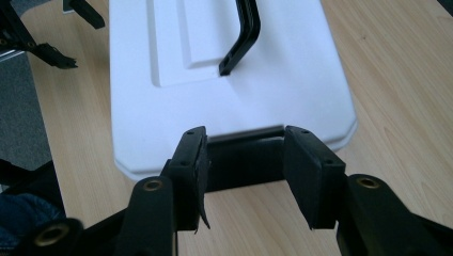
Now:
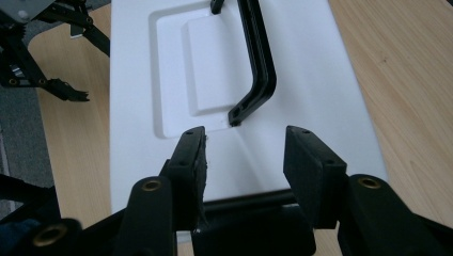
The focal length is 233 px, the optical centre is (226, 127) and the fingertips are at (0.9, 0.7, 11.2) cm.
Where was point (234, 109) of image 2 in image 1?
[224, 60]
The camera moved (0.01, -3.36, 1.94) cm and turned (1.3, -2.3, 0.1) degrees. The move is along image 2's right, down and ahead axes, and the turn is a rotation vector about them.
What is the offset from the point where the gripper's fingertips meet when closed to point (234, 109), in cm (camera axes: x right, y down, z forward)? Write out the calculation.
Match in image 1: (224, 60)
Lens distortion: small
With the camera's turn undone = (224, 60) rotated by (-1.3, 2.3, -0.1) degrees = (233, 66)
Parallax in y = 66 - 109 = -43 px
Pixels from centre = 66 - 127 = -61 px
Depth = (focal length · move down - pixels from centre · move ahead) / parallax = (233 · (-3.36) - (-61) · 1.94) / (-43) = (-782.88 - (-118.34)) / (-43) = -664.54 / (-43) = 15.5 cm
Right of the camera = (x - centre x) · depth / focal length = (234 - 226) · 15.5 / 233 = 0.5 cm
Down from the camera = (y - centre y) · depth / focal length = (109 - 127) · 15.5 / 233 = -1.2 cm
Offset = (right, down, depth) - fingertips = (0.5, -1.2, 15.5) - (0.9, 0.7, 11.2) = (-0.4, -1.9, 4.3) cm
Would closing now pinch that exact spot? no
